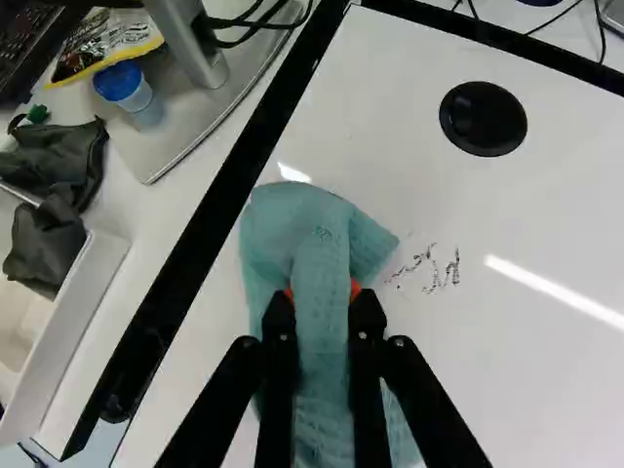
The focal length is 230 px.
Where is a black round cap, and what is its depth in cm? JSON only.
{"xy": [483, 118], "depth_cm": 23.5}
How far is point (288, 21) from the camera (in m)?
0.318
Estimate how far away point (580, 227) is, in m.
0.210
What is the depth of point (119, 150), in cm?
30.0
